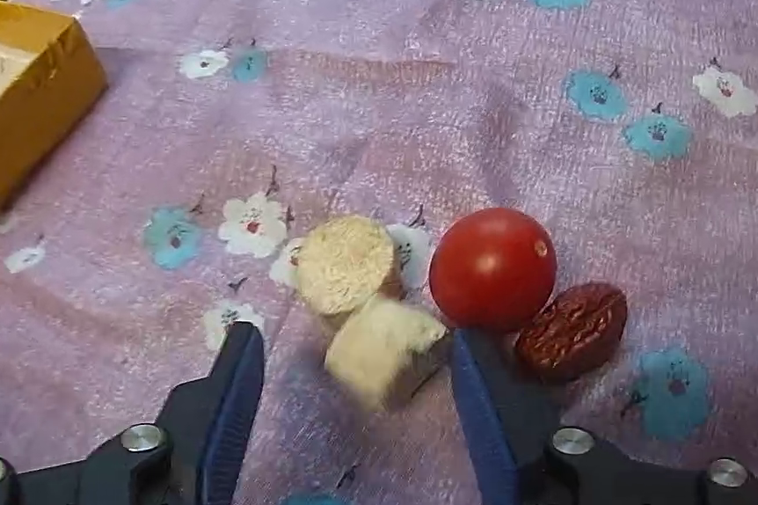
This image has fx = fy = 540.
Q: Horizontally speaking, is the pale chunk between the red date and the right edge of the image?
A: no
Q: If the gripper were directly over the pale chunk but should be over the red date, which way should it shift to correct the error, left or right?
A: right
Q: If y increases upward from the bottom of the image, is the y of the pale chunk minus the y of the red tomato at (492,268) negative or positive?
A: negative
